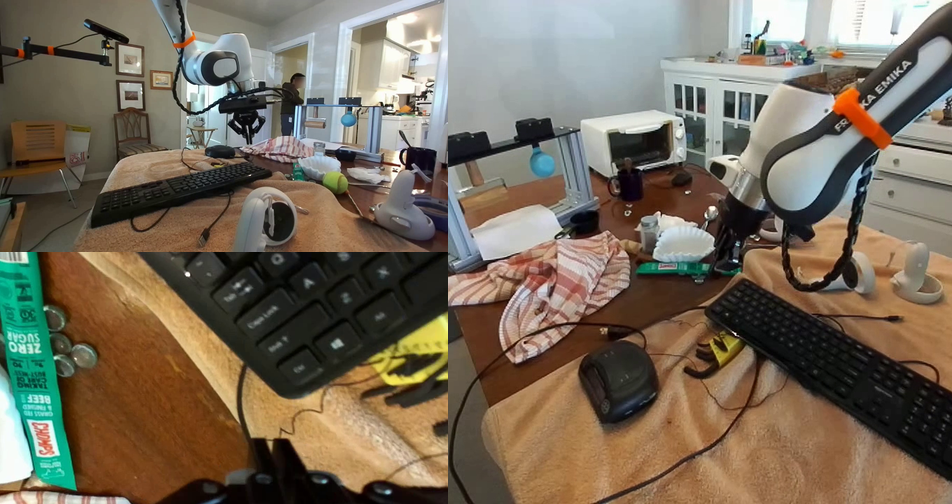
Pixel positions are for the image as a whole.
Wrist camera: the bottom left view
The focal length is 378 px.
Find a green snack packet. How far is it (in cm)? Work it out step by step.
Pixel: (25, 355)
Opposite edges: (7, 366), (54, 359)
Apparent size = √((54 - 7)² + (366 - 359)²) = 48 px
Physical size ≈ 3.5 cm
Distance = focal length · physical size / apparent size = 378 · 3.5 / 48 = 27.6 cm
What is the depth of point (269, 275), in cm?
18.3
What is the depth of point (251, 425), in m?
0.293
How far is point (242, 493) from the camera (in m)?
0.127
